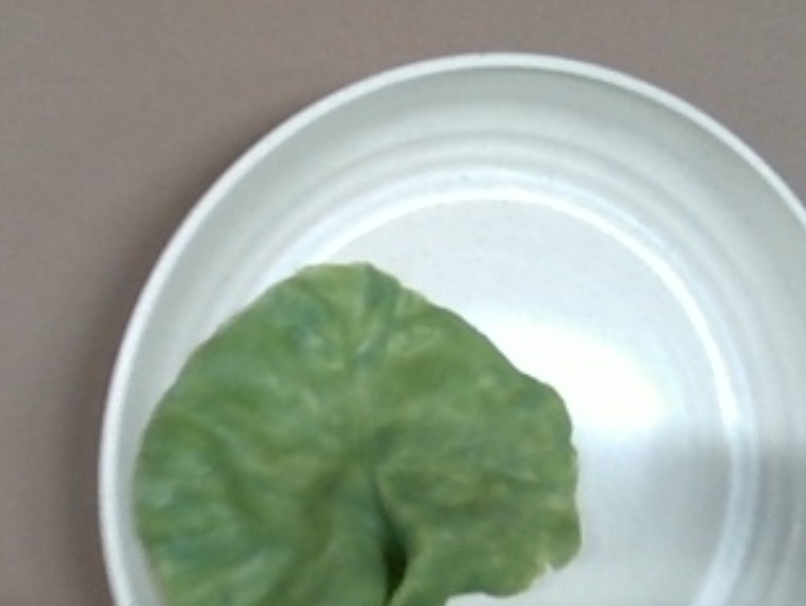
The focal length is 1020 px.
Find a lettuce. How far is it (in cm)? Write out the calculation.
Location: (349, 499)
Endpoints: (161, 399), (512, 592)
Size in the image = √((512 − 161)² + (592 − 399)²) = 401 px
Physical size ≈ 9.4 cm
Distance from the camera = focal length × physical size ÷ size in the image = 1020 × 9.4 ÷ 401 = 23.9 cm
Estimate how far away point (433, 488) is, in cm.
24.1
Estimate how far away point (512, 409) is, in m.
0.249
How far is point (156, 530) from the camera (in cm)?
22.7
